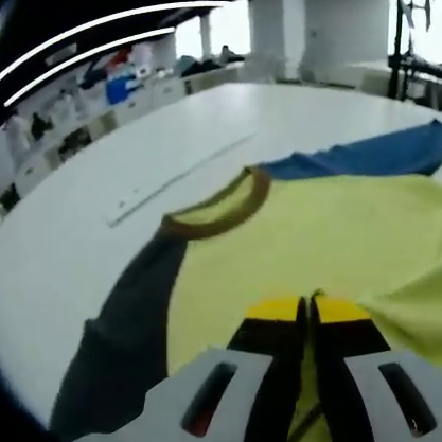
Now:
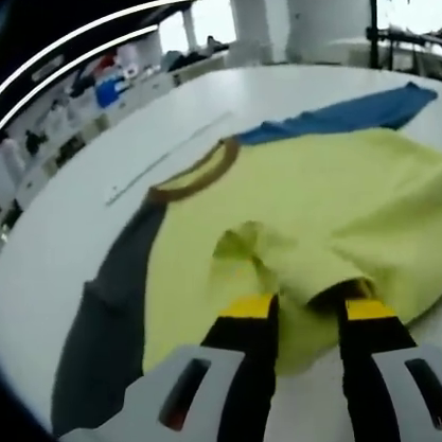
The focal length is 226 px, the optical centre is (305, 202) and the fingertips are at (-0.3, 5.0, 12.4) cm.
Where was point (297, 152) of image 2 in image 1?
[334, 194]
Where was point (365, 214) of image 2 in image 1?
[414, 279]
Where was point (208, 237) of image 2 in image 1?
[238, 292]
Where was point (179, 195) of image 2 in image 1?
[201, 233]
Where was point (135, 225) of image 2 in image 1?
[146, 261]
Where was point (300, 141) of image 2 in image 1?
[337, 182]
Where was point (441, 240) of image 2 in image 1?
out of view
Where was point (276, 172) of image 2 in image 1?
[314, 218]
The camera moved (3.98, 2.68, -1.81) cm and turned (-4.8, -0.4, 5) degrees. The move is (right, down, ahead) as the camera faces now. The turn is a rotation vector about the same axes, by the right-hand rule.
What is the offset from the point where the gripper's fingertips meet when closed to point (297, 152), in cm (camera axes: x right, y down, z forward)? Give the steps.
Match in image 1: (334, 194)
Lens distortion: small
Corrected for the turn = (334, 194) rotated by (4.8, 0.4, -5) degrees = (334, 172)
Shift in x = 334 - 297 = 37 px
Pixels from centre = 334 - 305 = 29 px
Depth = (focal length * move right - pixels from centre * move ahead) / shift = (226 * 3.98 - 29 * (-1.81)) / 37 = (899.48 - (-52.49)) / 37 = 951.97 / 37 = 25.7 cm
Right of the camera = (x - centre x) * depth / focal length = (297 - 305) * 25.7 / 226 = -0.9 cm
Down from the camera = (y - centre y) * depth / focal length = (152 - 202) * 25.7 / 226 = -5.7 cm
Offset = (right, down, depth) - fingertips = (-0.9, -5.7, 25.7) - (-0.3, 5.0, 12.4) = (-0.6, -10.7, 13.3) cm
Is that point where the fingertips would close? no
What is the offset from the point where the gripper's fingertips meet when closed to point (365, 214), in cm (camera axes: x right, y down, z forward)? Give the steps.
Match in image 1: (414, 279)
Lens distortion: too large to triangulate
Estimated depth ≈ 16.5 cm
Right of the camera = (x - centre x) * depth / focal length = (365 - 305) * 16.5 / 226 = 4.4 cm
Down from the camera = (y - centre y) * depth / focal length = (214 - 202) * 16.5 / 226 = 0.9 cm
Offset = (right, down, depth) - fingertips = (4.4, 0.9, 16.5) - (-0.3, 5.0, 12.4) = (4.7, -4.1, 4.1) cm
Is that point where the fingertips would close? no
